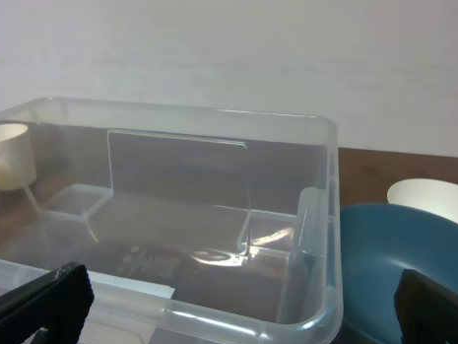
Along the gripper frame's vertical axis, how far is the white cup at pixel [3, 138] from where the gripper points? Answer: Down by 45 mm
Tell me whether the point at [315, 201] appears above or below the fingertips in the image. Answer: Above
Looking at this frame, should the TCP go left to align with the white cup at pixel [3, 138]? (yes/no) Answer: Yes
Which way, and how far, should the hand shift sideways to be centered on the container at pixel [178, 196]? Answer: Left by 83 mm
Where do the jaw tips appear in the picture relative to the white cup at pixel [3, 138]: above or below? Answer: Below
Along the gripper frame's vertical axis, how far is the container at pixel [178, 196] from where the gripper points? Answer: Down by 135 mm
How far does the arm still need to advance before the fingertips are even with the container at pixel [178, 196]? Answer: 311 mm
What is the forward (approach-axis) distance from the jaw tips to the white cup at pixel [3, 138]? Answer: 288 mm
